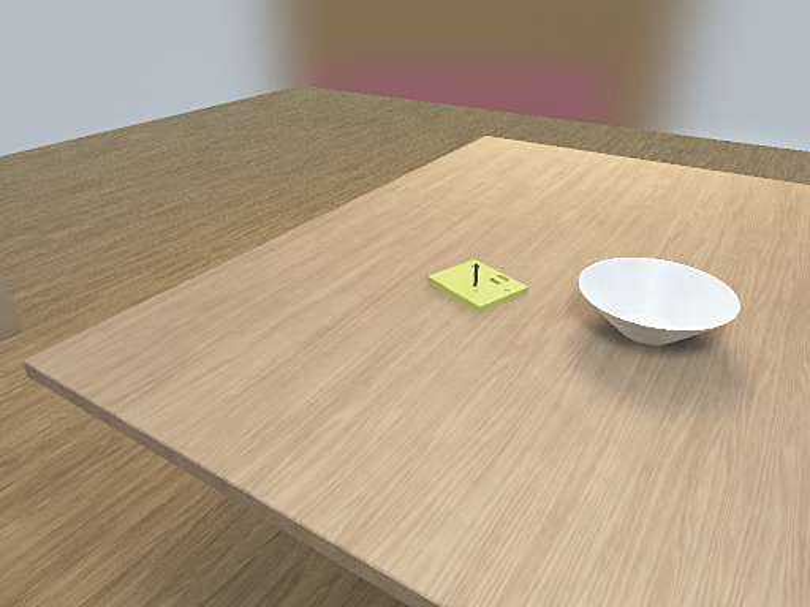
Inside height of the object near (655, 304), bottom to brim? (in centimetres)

6.5

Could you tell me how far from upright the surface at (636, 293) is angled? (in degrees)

46

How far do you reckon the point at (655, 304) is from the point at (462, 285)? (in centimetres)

30.6

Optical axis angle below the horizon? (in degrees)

30

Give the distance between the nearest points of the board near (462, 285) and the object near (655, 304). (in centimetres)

10.5

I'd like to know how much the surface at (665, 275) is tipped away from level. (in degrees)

46

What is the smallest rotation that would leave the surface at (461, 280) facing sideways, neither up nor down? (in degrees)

90

